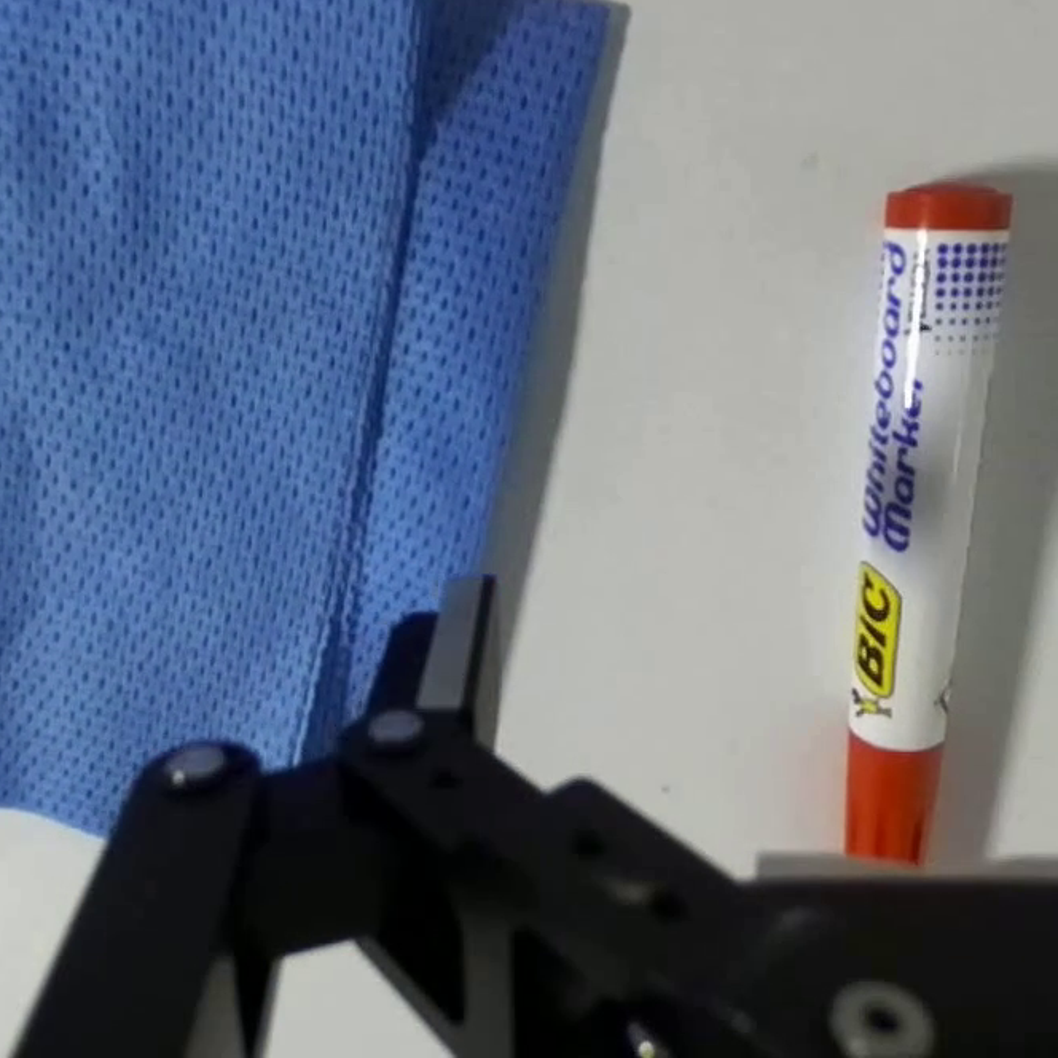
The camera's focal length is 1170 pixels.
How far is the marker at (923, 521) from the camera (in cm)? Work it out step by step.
Actual span ≈ 1.8 cm
Edge pixels: (860, 513), (969, 527)
Span in the image = √((969 − 860)² + (527 − 513)²) = 110 px
Depth = focal length × actual span / span in the image = 1170 × 1.8 / 110 = 19.1 cm
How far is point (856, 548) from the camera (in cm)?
22.2
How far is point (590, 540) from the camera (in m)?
0.229
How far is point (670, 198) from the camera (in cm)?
21.1
